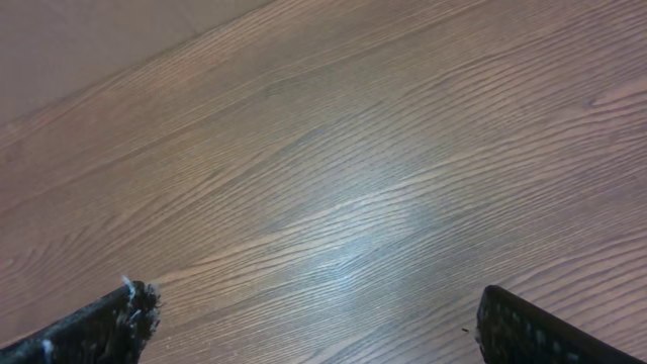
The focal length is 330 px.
Checking: how far is the surface at (624, 314) from the surface at (410, 196)? Tell me briefly.
Answer:
Looks like 26.6 cm.
Give me the depth of the surface at (405, 166). Tell me briefly.
Answer:
Approximately 45.2 cm.
Estimate depth: the surface at (624, 314). Tell me briefly.
Answer:
About 36.5 cm.
Quick sanity check: the surface at (506, 158) more than 32 cm out from the camera?
Answer:
yes
